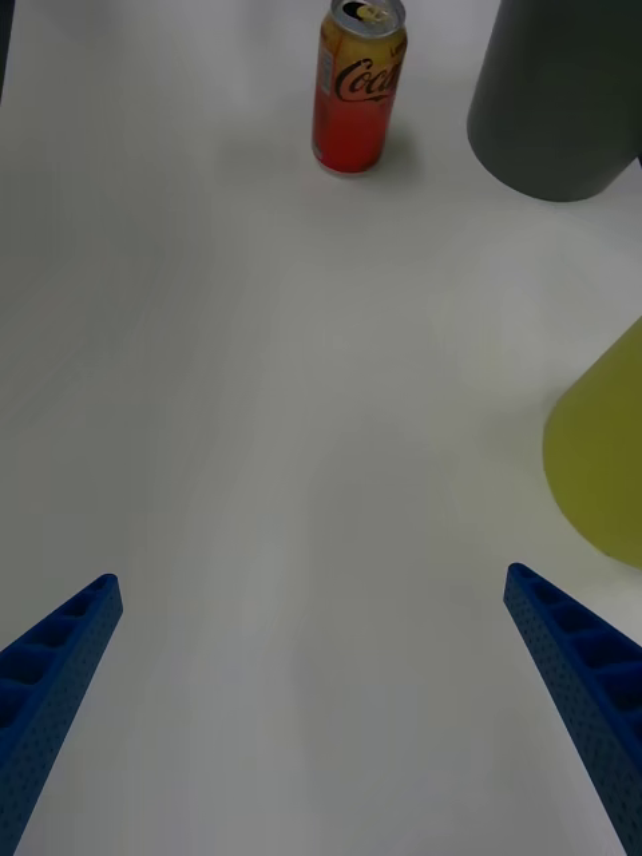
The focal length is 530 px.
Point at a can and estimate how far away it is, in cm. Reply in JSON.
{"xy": [353, 83], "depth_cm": 37.2}
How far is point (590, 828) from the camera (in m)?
0.32
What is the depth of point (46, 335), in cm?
36.4
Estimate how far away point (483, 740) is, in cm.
32.6
